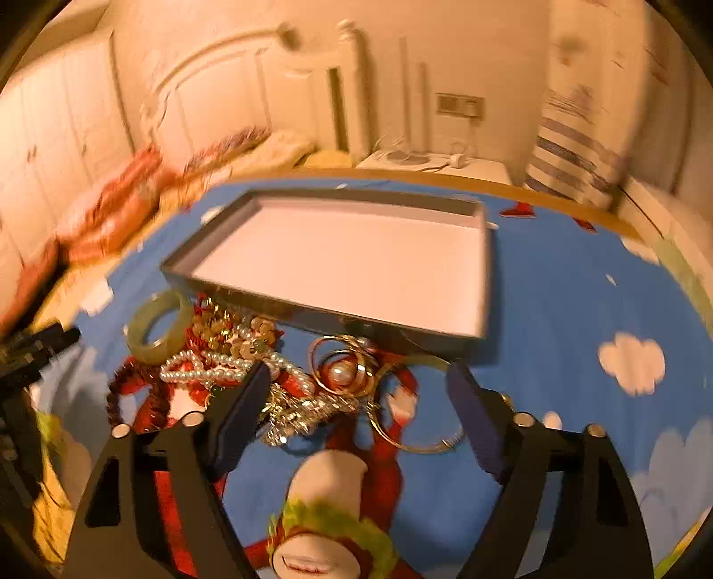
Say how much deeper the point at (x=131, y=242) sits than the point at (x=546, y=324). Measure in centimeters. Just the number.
58.6
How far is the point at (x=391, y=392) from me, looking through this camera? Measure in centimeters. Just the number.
15.8
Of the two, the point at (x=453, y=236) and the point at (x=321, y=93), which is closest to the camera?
point at (x=453, y=236)
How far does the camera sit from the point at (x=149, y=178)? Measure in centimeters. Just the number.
85.9
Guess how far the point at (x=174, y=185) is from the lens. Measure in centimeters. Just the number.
95.9
